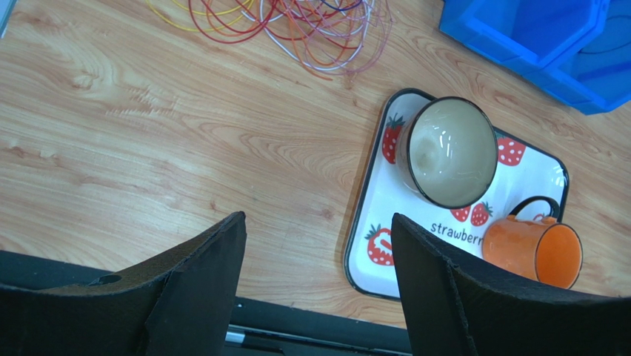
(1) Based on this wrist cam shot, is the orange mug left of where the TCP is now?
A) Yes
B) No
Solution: B) No
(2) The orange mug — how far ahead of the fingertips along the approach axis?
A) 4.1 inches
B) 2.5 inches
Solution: A) 4.1 inches
